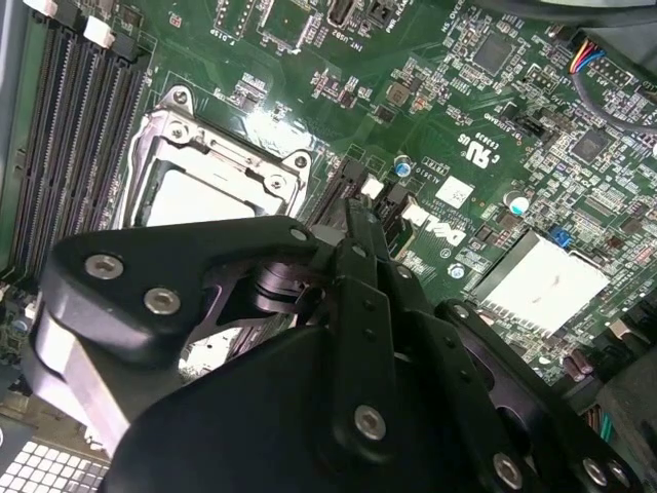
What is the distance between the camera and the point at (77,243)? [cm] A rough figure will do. 7 centimetres.
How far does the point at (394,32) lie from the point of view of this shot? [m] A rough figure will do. 0.15 metres.
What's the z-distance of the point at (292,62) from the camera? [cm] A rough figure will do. 16 centimetres.
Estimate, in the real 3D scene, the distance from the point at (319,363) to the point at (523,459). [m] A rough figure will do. 0.04 metres.
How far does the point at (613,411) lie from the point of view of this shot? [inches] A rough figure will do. 8 inches.
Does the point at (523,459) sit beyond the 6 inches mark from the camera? Nope.
